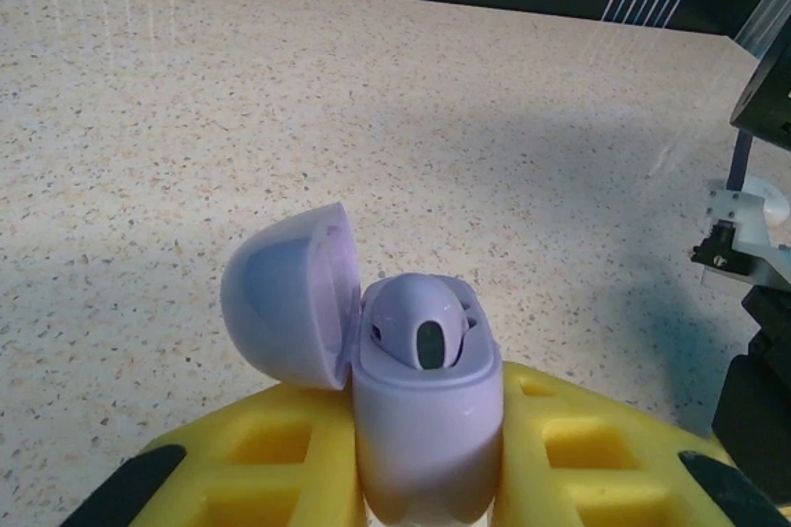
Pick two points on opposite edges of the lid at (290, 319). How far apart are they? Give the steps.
Physical span ≈ 2.3 cm
Edges: (290, 218), (290, 381)
Apparent span = 381 - 218 = 163 px
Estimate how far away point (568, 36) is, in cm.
60.8
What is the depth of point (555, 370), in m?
0.273
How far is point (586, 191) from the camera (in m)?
0.395
